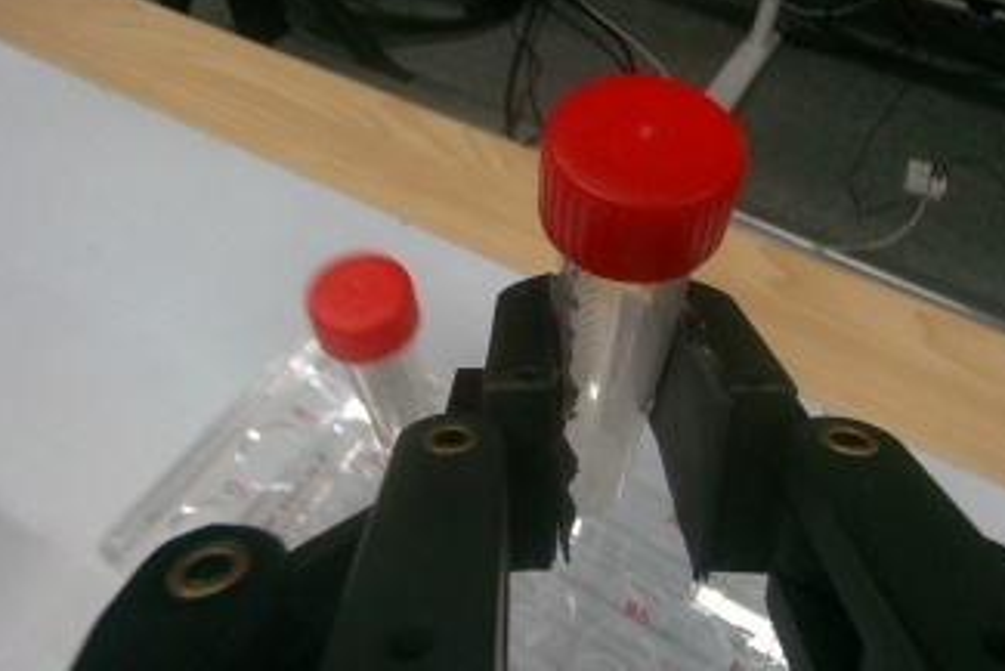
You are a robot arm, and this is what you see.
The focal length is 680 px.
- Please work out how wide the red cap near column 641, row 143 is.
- 1.7 cm
